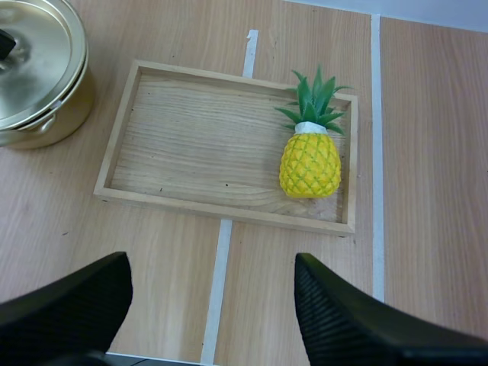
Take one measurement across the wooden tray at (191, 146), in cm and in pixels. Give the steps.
Physical size ~ 15.9 cm
Opposite edges: (222, 218), (245, 78)
Apparent size = sqrt((245 - 222)**2 + (218 - 78)**2) = 142 px
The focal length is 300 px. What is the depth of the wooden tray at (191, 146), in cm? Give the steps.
Distance = focal length * physical size / apparent size = 300 * 15.9 / 142 = 33.6 cm
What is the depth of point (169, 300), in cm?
28.7
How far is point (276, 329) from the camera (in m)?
0.29
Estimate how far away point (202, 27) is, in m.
0.38
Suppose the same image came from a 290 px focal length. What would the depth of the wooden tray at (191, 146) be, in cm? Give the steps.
Distance = focal length * physical size / apparent size = 290 * 15.9 / 142 = 32.5 cm
